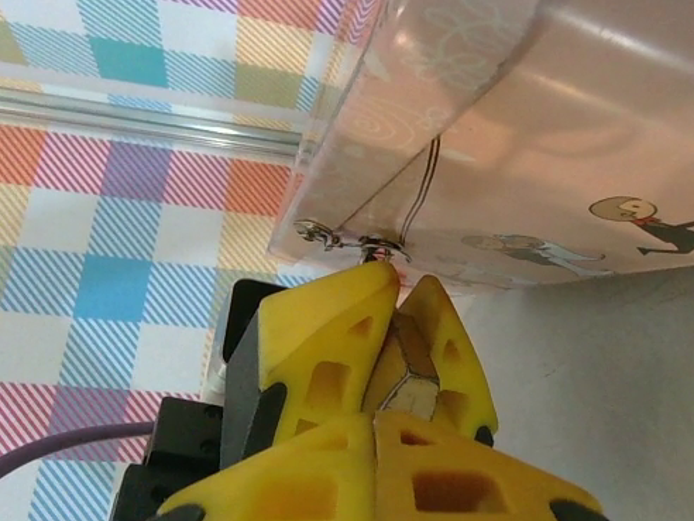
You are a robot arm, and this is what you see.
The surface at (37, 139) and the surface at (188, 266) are 284 mm apart.
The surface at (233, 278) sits 804 mm from the camera.
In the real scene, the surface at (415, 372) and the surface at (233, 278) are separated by 711 mm, point to point.
